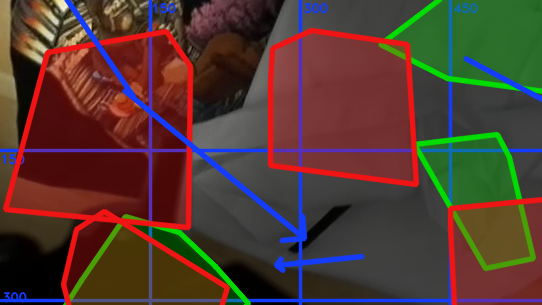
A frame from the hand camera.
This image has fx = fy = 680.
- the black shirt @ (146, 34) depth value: 55.4 centimeters
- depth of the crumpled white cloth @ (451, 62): 50.8 centimeters
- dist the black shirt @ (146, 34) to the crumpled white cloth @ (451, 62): 24.4 centimeters
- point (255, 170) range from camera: 57.3 centimeters
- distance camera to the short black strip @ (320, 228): 62.2 centimeters
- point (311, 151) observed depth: 54.6 centimeters
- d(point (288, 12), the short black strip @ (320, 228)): 21.0 centimeters
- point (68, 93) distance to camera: 61.1 centimeters
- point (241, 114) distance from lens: 53.4 centimeters
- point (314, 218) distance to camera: 59.1 centimeters
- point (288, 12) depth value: 50.7 centimeters
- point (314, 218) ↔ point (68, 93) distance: 24.7 centimeters
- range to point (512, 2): 48.4 centimeters
